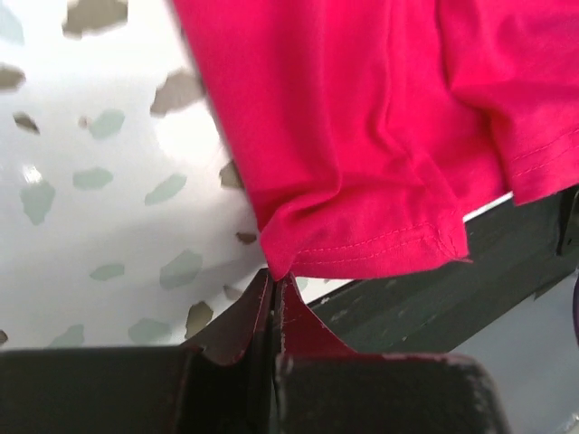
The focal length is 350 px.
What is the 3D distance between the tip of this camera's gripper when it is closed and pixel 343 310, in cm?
6.9

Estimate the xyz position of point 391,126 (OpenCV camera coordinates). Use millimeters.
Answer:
(42, -42, 156)

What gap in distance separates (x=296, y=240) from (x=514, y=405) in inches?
17.29

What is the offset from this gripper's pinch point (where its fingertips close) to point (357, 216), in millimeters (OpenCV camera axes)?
(34, -26, 1)

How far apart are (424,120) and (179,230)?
122mm

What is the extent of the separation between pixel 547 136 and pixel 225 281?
0.164 metres

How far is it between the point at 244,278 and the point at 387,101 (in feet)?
0.324

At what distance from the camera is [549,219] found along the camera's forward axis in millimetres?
284

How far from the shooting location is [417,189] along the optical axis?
16.2cm

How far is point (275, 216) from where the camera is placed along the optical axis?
0.131 metres

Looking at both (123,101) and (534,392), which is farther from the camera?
(534,392)

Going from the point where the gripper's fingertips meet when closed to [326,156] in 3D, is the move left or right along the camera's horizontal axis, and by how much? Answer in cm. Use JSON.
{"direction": "right", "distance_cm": 2.0}

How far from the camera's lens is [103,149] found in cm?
11.4

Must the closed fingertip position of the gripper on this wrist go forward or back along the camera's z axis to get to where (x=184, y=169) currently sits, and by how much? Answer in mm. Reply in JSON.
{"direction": "back", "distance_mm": 19}

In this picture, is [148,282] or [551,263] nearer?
[148,282]

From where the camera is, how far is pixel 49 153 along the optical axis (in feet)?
0.352

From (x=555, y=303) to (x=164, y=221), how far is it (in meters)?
0.397

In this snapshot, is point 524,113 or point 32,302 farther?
point 524,113

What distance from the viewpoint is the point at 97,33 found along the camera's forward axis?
0.102 metres

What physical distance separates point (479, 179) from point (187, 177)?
13.4 centimetres

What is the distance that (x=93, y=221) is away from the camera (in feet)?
0.397

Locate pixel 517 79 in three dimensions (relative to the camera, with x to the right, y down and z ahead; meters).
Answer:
(0.109, -0.070, 0.172)

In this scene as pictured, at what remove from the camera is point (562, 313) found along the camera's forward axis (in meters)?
0.380

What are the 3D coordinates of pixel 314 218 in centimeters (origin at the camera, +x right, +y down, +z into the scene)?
(0.7, -0.1, 14.0)

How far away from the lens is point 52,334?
0.128 meters

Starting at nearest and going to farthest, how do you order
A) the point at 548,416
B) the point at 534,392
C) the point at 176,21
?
1. the point at 176,21
2. the point at 534,392
3. the point at 548,416

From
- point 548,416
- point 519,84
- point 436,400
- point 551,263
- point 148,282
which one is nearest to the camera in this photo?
point 436,400
